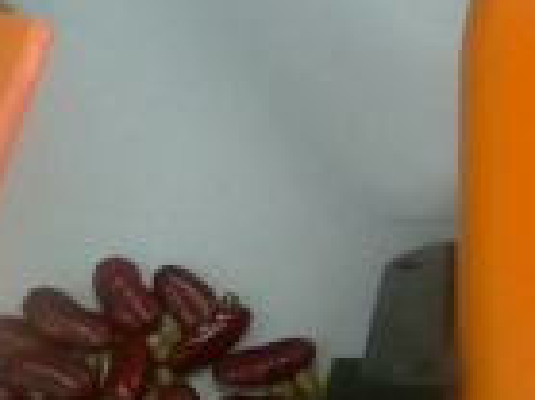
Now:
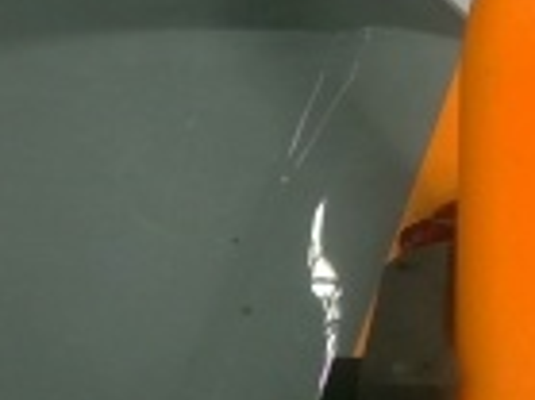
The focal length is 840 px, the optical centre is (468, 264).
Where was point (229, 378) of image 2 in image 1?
out of view
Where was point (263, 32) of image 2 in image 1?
out of view
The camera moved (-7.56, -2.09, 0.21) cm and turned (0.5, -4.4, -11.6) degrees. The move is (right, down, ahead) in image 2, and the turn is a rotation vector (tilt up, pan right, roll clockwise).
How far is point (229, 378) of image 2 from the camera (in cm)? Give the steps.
In image 1: out of view, so can't triangulate
Depth ≈ 14.5 cm
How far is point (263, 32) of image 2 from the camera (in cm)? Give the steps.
In image 1: out of view, so can't triangulate
Depth ≈ 17.8 cm
